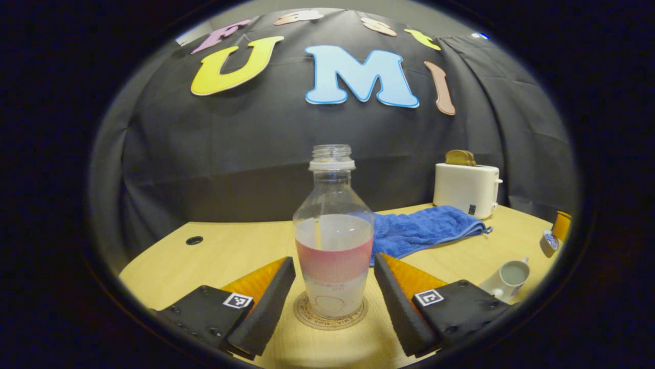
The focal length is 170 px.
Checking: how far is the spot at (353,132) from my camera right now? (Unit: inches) Around 17.3 inches.
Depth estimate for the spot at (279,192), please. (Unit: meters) About 0.445 meters.
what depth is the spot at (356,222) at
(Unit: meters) Roughly 0.101 meters from the viewpoint.
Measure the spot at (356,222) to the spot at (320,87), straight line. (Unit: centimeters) About 45.7 centimeters.
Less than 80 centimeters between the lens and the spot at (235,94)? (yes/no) Yes.
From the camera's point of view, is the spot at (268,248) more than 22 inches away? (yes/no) No.
